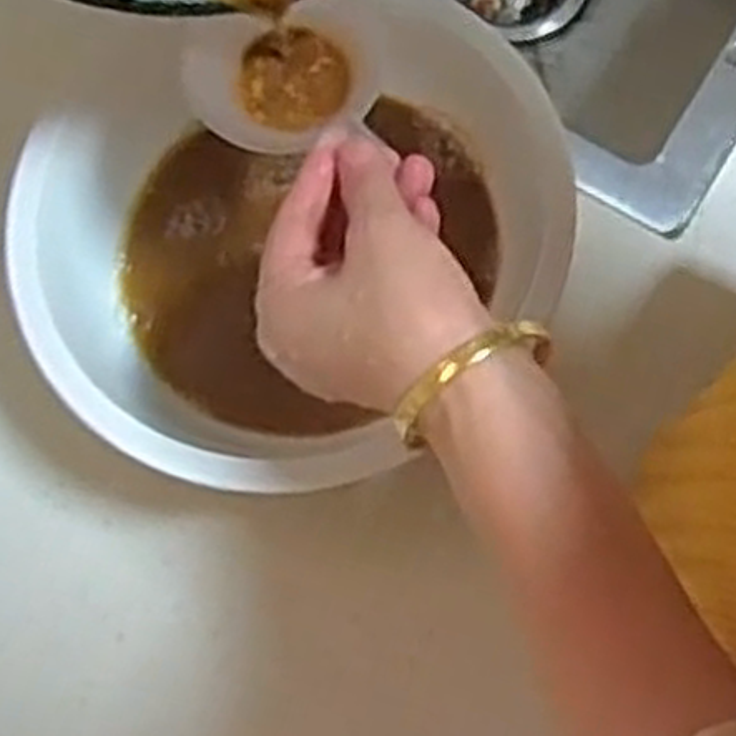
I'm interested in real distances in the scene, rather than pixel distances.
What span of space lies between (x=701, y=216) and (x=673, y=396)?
0.280 feet

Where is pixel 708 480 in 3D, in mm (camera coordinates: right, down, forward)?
(117, 39, 428)

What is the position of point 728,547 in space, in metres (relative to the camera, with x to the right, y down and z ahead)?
(0.115, 0.057, 0.399)

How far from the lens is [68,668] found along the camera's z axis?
0.550m

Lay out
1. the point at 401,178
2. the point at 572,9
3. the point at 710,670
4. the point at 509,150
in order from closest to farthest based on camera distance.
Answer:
the point at 710,670 < the point at 401,178 < the point at 509,150 < the point at 572,9

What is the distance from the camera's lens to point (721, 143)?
594 millimetres

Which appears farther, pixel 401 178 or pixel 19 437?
pixel 19 437

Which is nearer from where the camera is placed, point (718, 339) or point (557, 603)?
point (557, 603)

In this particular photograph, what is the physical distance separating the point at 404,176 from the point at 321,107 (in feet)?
0.175

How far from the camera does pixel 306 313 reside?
0.405 m

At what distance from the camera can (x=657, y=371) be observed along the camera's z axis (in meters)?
0.558

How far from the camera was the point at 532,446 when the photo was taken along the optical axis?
1.198 ft

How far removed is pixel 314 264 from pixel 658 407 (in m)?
0.203

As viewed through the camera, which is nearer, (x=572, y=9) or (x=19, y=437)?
(x=19, y=437)

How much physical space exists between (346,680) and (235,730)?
49 millimetres

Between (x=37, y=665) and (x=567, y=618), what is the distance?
28.5 centimetres

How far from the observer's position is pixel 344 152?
1.459ft

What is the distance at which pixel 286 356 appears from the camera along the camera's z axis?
0.408 meters

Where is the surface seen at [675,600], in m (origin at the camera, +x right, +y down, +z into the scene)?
(0.086, 0.065, 0.351)

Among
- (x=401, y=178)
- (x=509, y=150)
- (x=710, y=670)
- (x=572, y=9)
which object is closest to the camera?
(x=710, y=670)

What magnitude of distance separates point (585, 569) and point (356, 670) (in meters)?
0.212

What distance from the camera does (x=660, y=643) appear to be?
1.122 feet

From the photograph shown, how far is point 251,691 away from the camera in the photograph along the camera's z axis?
21.41 inches
